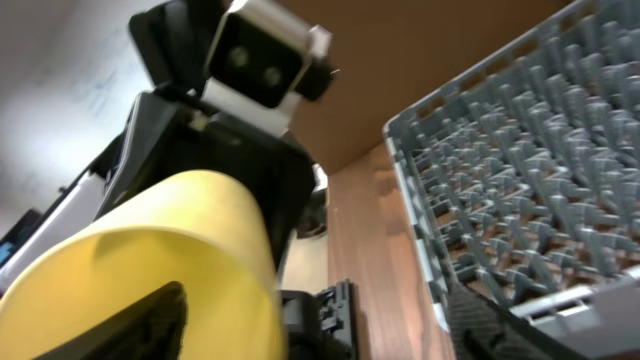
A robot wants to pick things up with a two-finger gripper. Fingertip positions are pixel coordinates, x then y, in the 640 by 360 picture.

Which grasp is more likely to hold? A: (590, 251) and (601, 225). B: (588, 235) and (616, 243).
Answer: A

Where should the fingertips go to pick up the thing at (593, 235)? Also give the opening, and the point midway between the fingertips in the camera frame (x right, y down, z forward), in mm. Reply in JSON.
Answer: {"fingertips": [[600, 252], [610, 229]], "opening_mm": 31, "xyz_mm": [316, 68, 352]}

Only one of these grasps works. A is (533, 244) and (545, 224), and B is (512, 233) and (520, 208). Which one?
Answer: A

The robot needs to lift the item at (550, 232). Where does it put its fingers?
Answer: [[534, 249], [548, 221]]

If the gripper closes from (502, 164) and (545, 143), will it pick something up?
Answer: No

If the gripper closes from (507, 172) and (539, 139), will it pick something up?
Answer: Yes

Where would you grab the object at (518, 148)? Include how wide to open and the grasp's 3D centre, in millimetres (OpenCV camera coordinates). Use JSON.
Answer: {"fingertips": [[506, 162], [539, 144]], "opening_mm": 52, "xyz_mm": [328, -40, 514]}

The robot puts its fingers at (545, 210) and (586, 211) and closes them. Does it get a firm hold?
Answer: No

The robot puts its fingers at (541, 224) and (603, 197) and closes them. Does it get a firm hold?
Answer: No

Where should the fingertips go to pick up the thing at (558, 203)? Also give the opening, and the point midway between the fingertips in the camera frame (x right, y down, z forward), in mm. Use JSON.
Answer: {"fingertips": [[548, 220], [581, 200]], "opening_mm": 44, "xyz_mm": [316, 41, 410]}

